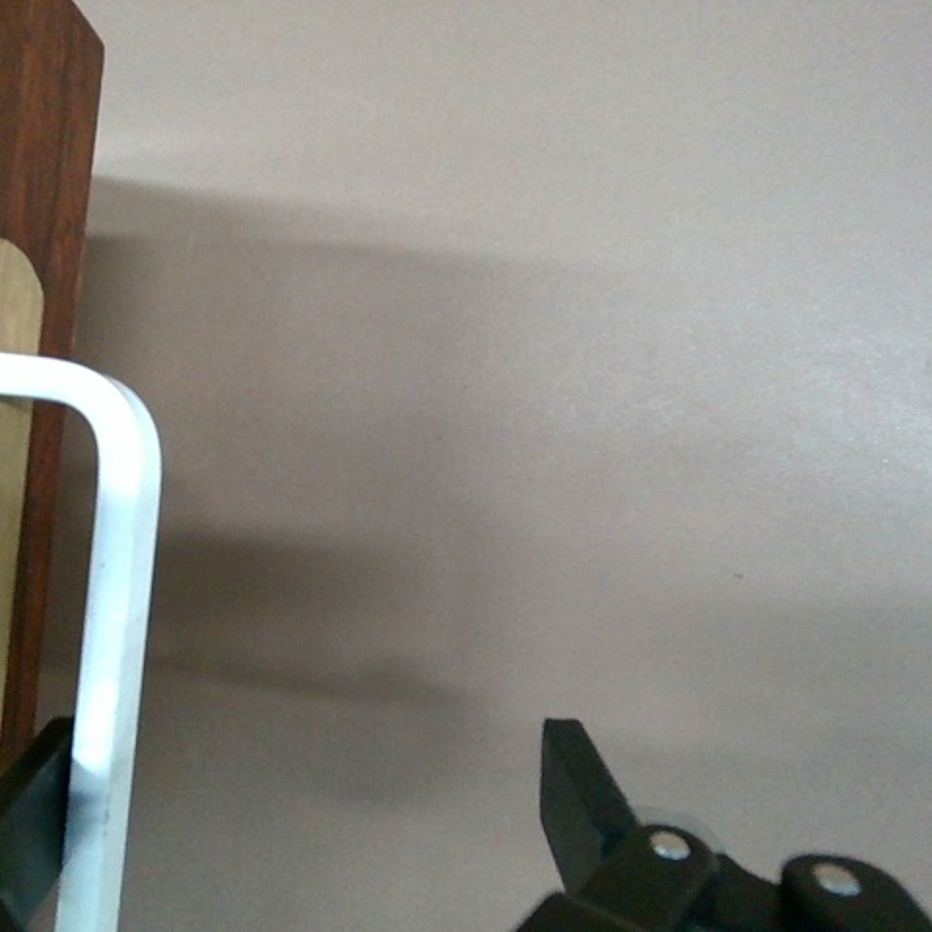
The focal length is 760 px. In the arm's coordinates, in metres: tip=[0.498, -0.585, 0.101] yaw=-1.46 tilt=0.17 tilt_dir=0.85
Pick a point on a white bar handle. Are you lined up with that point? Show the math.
White bar handle: at (119, 641)
Spot straight below the gripper: (374, 655)
Error right in the picture ≈ -0.027 m
Error up in the picture ≈ 0.033 m
Picture right, in the arm's axes = (cos(yaw), sin(yaw)) = (cos(-1.46), sin(-1.46)) = (0.111, -0.994)
Picture up, in the arm's axes = (-sin(yaw), cos(yaw)) = (0.994, 0.111)
Move = error right × picture right + error up × picture up = -0.027 × (0.111, -0.994) + 0.033 × (0.994, 0.111) = (0.030, 0.031) m
New position = tip + move = (0.498, -0.585) + (0.030, 0.031) = (0.528, -0.554) m
Distance to move = √(0.030² + 0.031²) = 0.043 m
Lined up (within 0.02 m)? 0.043 ≥ 0.02, so no
